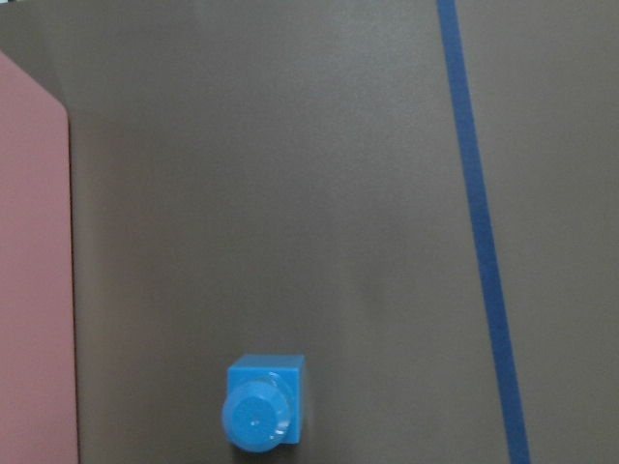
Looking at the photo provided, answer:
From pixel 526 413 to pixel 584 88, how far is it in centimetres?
17.3

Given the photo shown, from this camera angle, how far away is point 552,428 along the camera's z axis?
0.22 metres

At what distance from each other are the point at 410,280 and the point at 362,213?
4.3 cm

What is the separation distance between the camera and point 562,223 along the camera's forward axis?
0.23m

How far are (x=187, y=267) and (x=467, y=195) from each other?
0.15 m

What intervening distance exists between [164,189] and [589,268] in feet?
0.74

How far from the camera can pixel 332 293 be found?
0.23 meters

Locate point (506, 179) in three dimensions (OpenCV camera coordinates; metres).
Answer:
(0.103, -0.027, 0.235)

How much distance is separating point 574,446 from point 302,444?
134 mm

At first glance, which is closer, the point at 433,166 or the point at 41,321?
the point at 41,321

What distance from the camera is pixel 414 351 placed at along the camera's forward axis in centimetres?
22.7

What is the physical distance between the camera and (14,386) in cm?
18.0

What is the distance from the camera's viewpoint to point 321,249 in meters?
0.23

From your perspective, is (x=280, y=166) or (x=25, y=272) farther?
(x=280, y=166)

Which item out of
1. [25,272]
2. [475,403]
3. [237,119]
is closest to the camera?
[25,272]

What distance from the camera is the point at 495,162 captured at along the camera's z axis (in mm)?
237

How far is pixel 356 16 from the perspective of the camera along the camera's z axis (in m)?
0.25

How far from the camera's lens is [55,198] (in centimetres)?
22.5

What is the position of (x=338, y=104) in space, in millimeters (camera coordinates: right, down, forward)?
(15, -69, 244)

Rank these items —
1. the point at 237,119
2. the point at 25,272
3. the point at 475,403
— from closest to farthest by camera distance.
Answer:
the point at 25,272
the point at 475,403
the point at 237,119

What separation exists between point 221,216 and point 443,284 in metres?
0.12

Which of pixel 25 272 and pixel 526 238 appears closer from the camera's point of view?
pixel 25 272

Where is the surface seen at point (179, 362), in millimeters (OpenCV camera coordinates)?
(-68, 68, 231)
